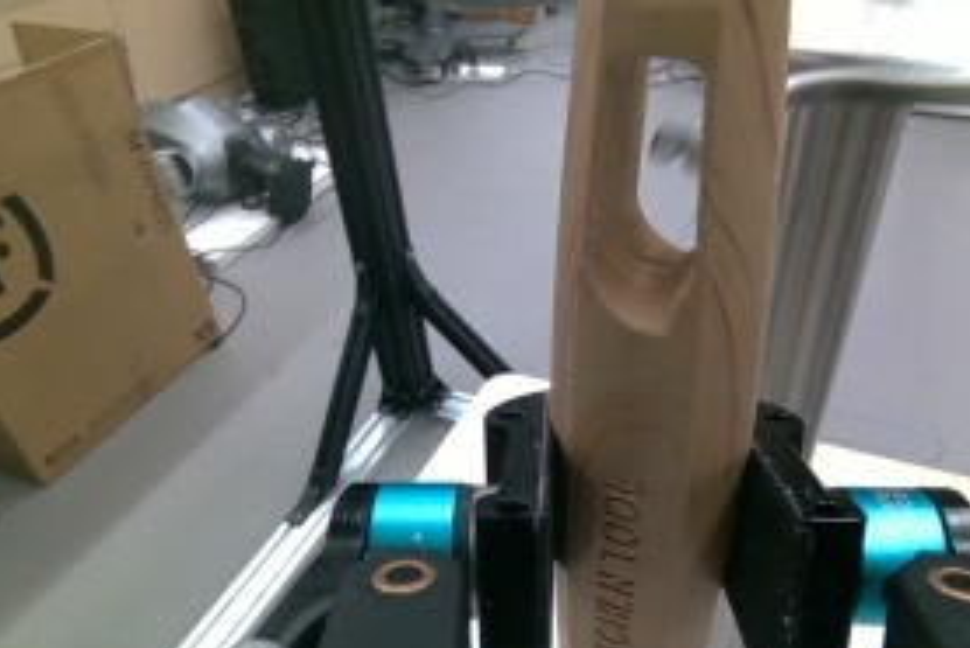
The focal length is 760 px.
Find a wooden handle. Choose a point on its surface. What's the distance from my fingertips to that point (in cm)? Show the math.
Where the fingertips would meet: at (629, 470), depth ≈ 11.4 cm
Wooden handle: at (660, 306), depth ≈ 8.5 cm
Forward = object depth - fingertip depth = 8.5 - 11.4 = -2.9 cm
Right of the fingertips ≈ 0.1 cm
Down from the fingertips ≈ -2.0 cm
Straight-line distance = sqrt(forward^2 + right^2 + down^2) = sqrt((-2.9)^2 + 0.1^2 + (-2.0)^2) = 3.5 cm
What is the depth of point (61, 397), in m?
1.414
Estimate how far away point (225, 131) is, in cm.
210.6
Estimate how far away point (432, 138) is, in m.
2.559
